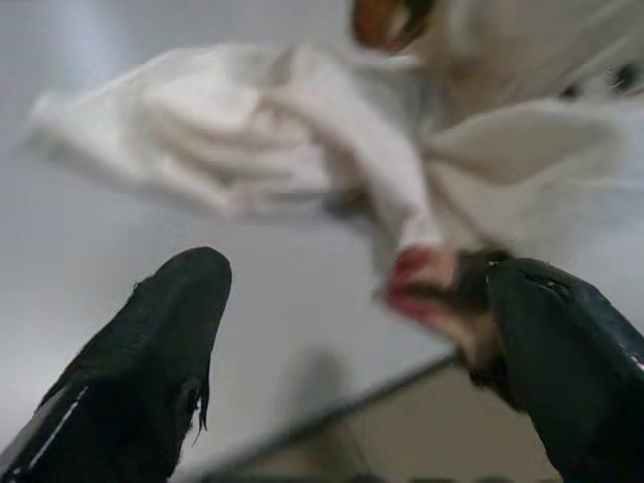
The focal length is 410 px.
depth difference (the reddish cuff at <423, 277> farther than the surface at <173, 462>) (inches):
4.8
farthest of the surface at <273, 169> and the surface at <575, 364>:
surface at <273, 169>
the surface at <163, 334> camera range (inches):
2.6
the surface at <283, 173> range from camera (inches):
8.4
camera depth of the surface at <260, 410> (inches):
6.0
